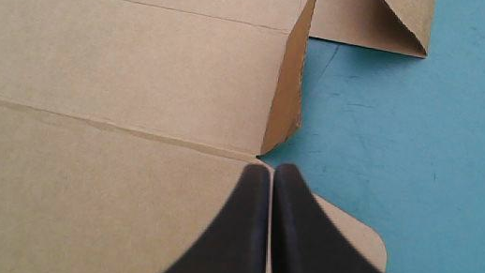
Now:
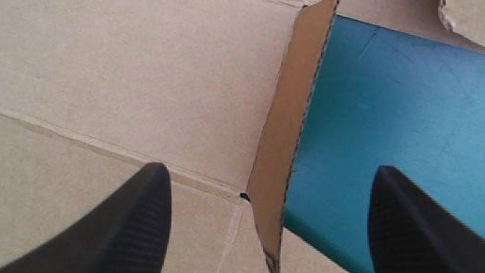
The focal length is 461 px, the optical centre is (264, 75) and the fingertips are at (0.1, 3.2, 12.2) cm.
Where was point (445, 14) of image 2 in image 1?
out of view
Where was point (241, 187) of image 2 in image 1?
[256, 151]
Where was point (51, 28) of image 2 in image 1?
[118, 57]
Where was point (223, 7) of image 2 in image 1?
[238, 37]
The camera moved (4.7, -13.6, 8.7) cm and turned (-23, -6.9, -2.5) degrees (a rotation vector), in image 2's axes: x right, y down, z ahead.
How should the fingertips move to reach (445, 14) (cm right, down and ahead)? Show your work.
In image 1: out of view, so can't triangulate
Depth ≈ 14.1 cm
Right of the camera = (x − centre x) × depth / focal length = (445 − 264) × 14.1 / 461 = 5.5 cm
Down from the camera = (y − centre y) × depth / focal length = (14 − 75) × 14.1 / 461 = -1.9 cm
Offset = (right, down, depth) − fingertips = (5.5, -1.9, 14.1) − (0.1, 3.2, 12.2) = (5.4, -5.1, 1.9) cm
Between the fingers? no
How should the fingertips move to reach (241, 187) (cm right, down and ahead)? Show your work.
In image 1: (256, 151)
Lens distortion: small
Without the rotation = (256, 151) rotated by (23, 6.9, 2.5) degrees = (314, -36)
Parallax in y = -36 − 187 = -223 px
Pixels from centre = -36 − 75 = -111 px
Depth = (focal length × move down − pixels from centre × move ahead) / parallax = (461 × (-13.6) − (-111) × 8.7) / (-223) = (-6269.6 − (-965.7)) / (-223) = -5303.9 / (-223) = 23.8 cm
Right of the camera = (x − centre x) × depth / focal length = (241 − 264) × 23.8 / 461 = -1.2 cm
Down from the camera = (y − centre y) × depth / focal length = (187 − 75) × 23.8 / 461 = 5.8 cm
Offset = (right, down, depth) − fingertips = (-1.2, 5.8, 23.8) − (0.1, 3.2, 12.2) = (-1.3, 2.6, 11.6) cm
Between the fingers? no
